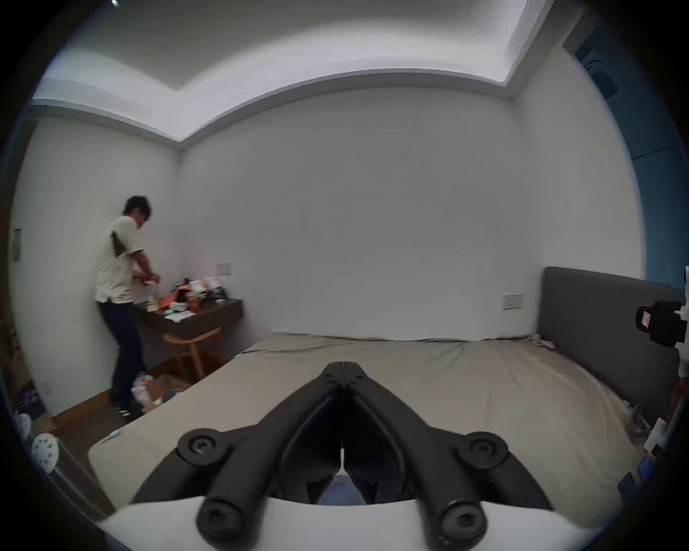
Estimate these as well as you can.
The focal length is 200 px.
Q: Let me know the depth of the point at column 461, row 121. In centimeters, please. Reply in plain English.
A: I'd estimate 98.8 cm.
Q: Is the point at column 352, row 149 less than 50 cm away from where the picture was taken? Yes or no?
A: No.
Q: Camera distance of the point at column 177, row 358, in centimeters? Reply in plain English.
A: That's 111.3 cm.
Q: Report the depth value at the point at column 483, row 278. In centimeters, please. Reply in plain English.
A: I'd estimate 110.5 cm.
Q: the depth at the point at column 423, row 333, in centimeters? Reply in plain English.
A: About 123.1 cm from the camera.
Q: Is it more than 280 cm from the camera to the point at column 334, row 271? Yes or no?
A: No.
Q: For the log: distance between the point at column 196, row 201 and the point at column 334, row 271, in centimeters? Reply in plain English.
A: It comes to 148.4 cm.
